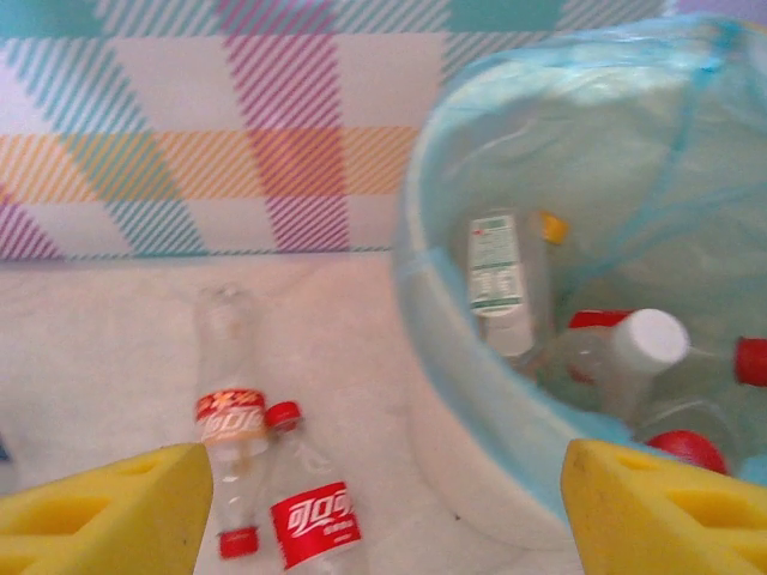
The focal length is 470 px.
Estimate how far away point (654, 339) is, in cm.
24.3
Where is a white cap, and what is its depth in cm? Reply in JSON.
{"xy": [651, 340], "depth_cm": 24.2}
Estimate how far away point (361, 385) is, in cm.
47.4
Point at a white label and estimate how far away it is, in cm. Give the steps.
Pixel: (494, 250)
Edges: (468, 267), (517, 264)
Size in pixels = sqrt((517 - 468)^2 + (267 - 264)^2) = 49 px
True size ≈ 3.0 cm
Distance = focal length * true size / size in pixels = 470 * 3.0 / 49 = 28.8 cm
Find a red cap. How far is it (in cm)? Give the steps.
Pixel: (241, 542)
Edges: (219, 547), (258, 539)
Size in pixels = sqrt((258 - 219)^2 + (547 - 539)^2) = 40 px
True size ≈ 2.9 cm
Distance = focal length * true size / size in pixels = 470 * 2.9 / 40 = 34.1 cm
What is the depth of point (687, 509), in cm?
7.0
